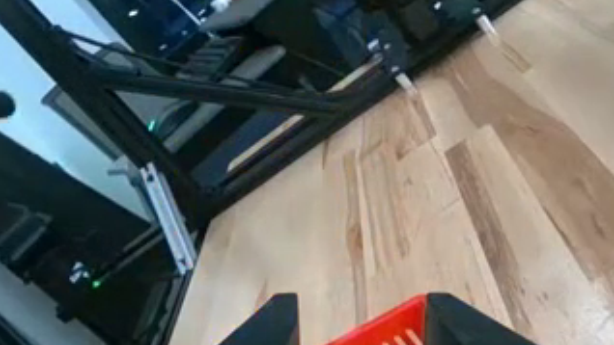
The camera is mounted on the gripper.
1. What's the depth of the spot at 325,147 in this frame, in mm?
752 millimeters
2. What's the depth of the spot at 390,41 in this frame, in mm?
761 millimeters
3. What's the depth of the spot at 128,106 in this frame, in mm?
795 millimeters
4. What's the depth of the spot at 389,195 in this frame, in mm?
538 millimeters
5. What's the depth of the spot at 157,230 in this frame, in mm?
880 millimeters
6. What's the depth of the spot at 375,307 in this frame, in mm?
419 millimeters
